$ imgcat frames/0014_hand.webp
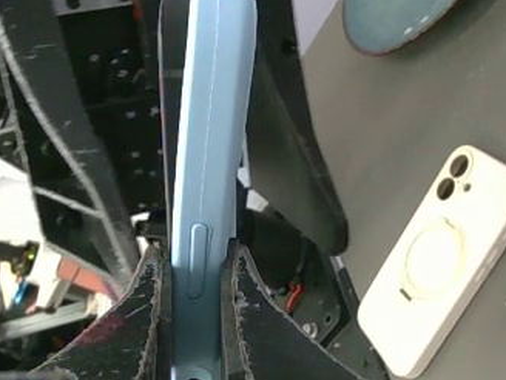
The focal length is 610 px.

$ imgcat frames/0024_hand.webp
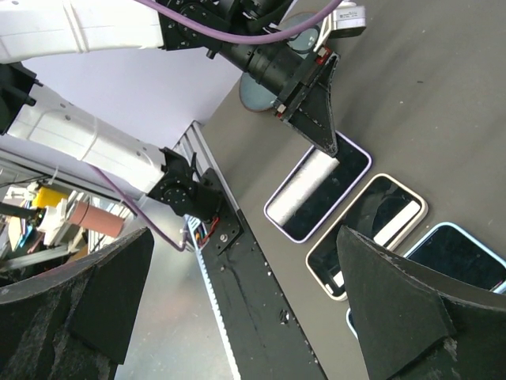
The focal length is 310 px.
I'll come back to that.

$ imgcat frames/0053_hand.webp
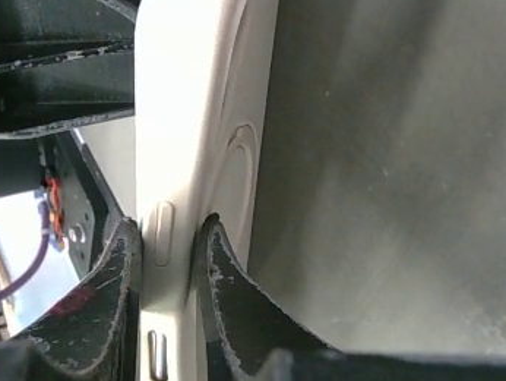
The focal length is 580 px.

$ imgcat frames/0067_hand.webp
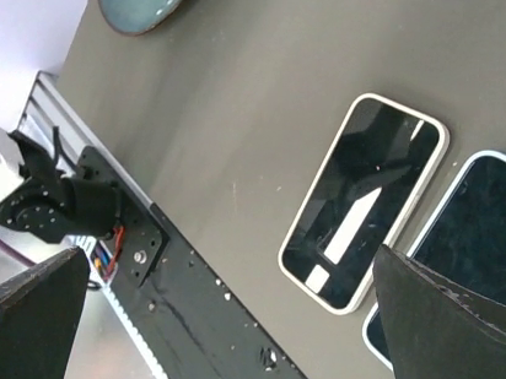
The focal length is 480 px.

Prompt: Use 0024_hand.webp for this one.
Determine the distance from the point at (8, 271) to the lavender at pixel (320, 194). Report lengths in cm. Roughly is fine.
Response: about 305 cm

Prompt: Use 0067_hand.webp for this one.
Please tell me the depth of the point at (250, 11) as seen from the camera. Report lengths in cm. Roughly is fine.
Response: about 45 cm

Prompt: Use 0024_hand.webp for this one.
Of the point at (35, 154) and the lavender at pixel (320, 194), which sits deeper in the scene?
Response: the point at (35, 154)

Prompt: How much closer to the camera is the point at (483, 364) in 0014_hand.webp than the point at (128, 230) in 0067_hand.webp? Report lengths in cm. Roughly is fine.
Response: 16 cm

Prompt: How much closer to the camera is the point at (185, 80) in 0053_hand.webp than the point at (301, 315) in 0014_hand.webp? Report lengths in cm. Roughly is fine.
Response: 41 cm

